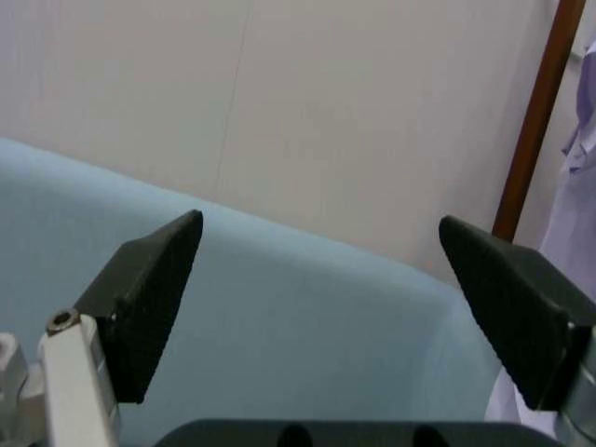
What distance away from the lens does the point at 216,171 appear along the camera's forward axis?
0.646 metres

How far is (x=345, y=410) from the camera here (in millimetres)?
691

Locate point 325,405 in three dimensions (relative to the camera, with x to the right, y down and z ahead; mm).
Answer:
(66, 305, 678)

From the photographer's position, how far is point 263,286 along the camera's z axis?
0.612 m

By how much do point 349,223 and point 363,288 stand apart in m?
0.129

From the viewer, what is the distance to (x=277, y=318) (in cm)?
62.3

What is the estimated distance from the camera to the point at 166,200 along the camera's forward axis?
57.5 cm

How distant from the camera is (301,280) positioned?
0.628 metres

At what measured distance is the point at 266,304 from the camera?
0.616 metres

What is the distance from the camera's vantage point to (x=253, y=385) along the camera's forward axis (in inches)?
24.63

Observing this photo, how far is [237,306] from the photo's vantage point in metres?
0.603

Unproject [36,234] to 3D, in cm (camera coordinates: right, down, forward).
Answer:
(-45.7, 1.3, 52.8)

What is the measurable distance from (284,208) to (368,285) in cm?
22.6

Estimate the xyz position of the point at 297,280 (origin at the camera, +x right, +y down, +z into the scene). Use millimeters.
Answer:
(3, 87, 626)

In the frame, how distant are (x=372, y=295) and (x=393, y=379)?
165 mm

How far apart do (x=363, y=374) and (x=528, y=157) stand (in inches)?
21.13

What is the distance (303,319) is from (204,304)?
0.201m

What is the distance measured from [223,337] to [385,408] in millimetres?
403
